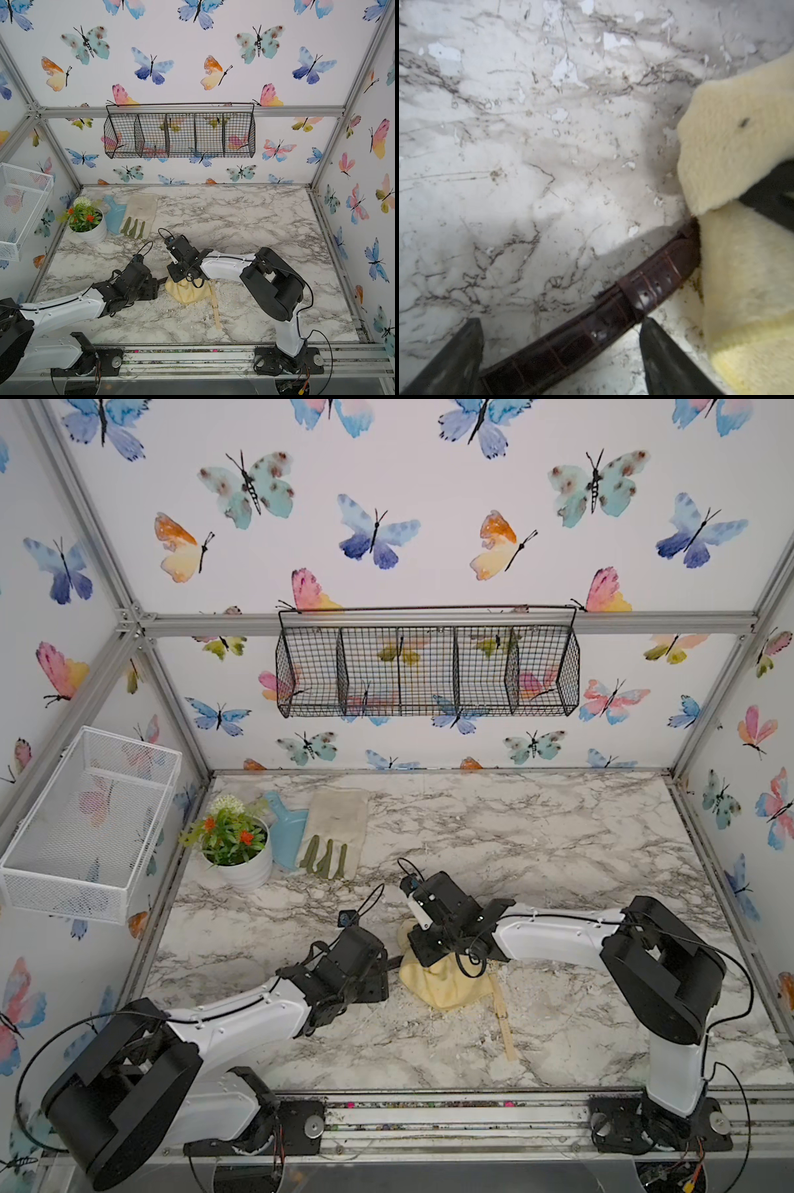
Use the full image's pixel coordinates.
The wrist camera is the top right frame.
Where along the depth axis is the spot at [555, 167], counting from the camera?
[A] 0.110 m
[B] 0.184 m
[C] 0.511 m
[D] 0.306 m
[A]
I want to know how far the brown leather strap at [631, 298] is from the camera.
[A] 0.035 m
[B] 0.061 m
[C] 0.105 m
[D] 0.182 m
[C]
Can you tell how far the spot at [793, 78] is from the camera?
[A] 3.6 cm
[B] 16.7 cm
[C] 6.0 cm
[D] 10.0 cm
[D]
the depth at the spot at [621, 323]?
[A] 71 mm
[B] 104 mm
[B]
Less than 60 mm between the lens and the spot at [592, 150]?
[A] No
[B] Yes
[A]
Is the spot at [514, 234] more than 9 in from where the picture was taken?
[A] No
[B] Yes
[A]
